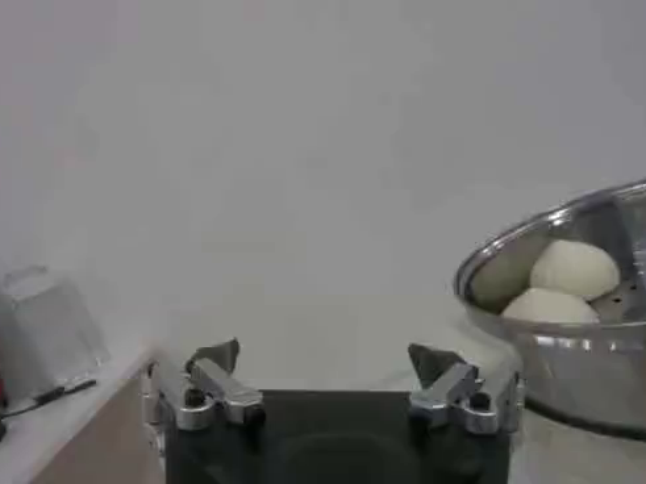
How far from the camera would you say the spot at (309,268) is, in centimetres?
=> About 70.8 cm
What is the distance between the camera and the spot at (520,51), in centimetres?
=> About 61.2 cm
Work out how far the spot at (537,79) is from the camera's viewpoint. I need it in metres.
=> About 0.617 m
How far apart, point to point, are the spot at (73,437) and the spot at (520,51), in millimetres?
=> About 777 mm
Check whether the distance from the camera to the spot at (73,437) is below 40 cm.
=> Nope
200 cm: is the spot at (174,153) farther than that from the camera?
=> Nope
